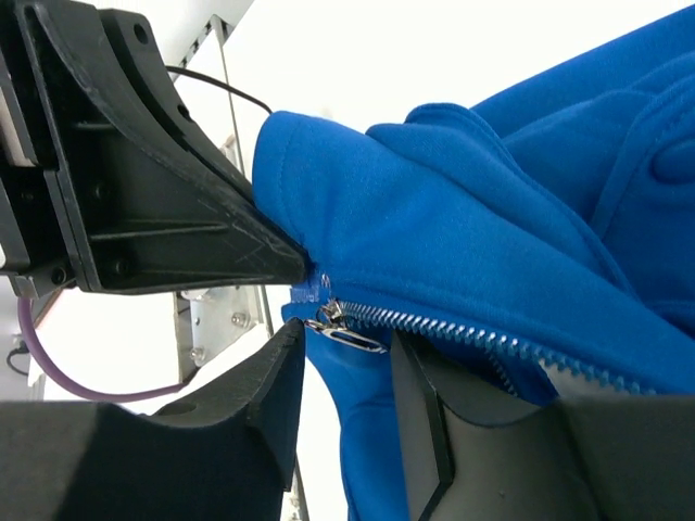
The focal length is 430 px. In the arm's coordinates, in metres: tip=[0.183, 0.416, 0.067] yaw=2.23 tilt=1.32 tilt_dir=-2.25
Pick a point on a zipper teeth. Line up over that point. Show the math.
Zipper teeth: pixel (497, 344)
Where the gripper would land: (347, 330)
Offset right in the picture ≈ 0.060 m
Offset up in the picture ≈ -0.016 m
Picture right, in the arm's axes = (cos(yaw), sin(yaw)) = (cos(2.23), sin(2.23)) = (-0.612, 0.790)
Picture up, in the arm's axes = (-sin(yaw), cos(yaw)) = (-0.790, -0.612)
Move = offset right * picture right + offset up * picture up = 0.060 * (-0.612, 0.790) + (-0.016) * (-0.790, -0.612) = (-0.024, 0.057) m
Goal = tip + move = (0.183, 0.416) + (-0.024, 0.057) = (0.159, 0.473) m
Length of the move = sqrt((-0.024)^2 + 0.057^2) = 0.062 m
Already lined up (within 0.02 m)? 0.062 >= 0.02, so no
